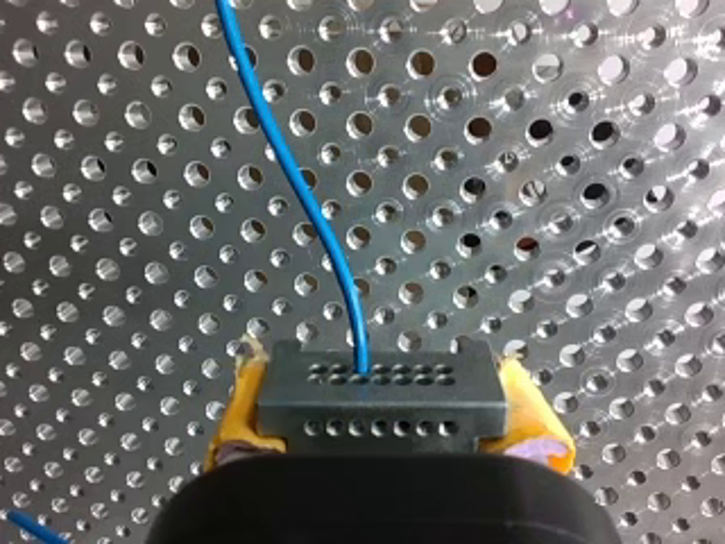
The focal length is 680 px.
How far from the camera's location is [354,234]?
254mm

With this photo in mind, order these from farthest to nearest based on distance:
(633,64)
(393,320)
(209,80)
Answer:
(393,320)
(209,80)
(633,64)

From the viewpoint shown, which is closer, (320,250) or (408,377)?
(408,377)

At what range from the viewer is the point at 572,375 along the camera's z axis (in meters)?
0.254

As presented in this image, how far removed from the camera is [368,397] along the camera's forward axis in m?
0.112

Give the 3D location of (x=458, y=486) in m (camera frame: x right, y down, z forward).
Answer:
(0.011, 0.025, 0.080)

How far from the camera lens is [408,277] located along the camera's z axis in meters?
0.251

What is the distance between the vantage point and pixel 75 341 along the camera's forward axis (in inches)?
11.25

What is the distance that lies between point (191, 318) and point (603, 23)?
0.596 ft

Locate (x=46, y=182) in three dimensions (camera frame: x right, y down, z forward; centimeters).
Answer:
(-12.0, -3.4, 26.3)

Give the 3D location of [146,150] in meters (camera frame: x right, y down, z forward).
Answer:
(-0.079, -0.044, 0.252)

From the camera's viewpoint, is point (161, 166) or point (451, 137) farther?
point (161, 166)

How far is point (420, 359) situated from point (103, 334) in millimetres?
198

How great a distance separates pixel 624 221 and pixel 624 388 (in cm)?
6.4

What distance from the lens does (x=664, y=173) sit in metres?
0.224

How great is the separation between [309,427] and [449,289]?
14.4cm

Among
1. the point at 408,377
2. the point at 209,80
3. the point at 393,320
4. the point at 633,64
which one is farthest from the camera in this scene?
the point at 393,320

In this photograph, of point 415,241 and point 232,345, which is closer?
point 415,241

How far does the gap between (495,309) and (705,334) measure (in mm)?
74

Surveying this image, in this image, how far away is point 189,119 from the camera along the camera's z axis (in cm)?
24.8

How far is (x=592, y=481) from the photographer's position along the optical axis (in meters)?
0.268

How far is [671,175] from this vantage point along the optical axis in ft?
0.735

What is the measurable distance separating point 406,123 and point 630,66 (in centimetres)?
7.2
